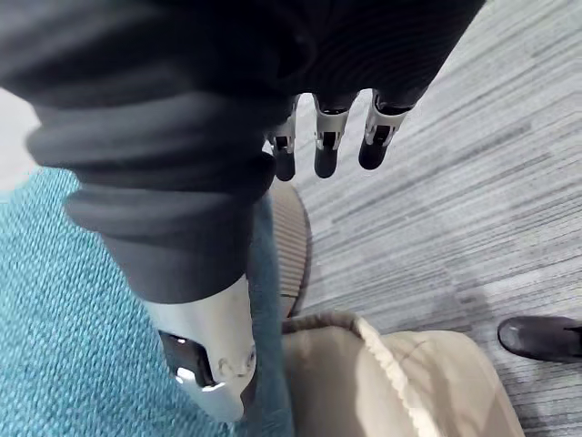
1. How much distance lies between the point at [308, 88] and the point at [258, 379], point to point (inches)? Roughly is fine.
Roughly 5 in
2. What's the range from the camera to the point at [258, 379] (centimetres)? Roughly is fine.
Roughly 13 cm
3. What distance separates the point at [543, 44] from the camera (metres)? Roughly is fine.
Roughly 0.52 m
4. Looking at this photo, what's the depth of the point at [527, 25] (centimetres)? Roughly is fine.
Roughly 54 cm
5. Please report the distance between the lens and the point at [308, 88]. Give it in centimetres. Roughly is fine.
Roughly 7 cm
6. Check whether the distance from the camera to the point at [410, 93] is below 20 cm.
Yes
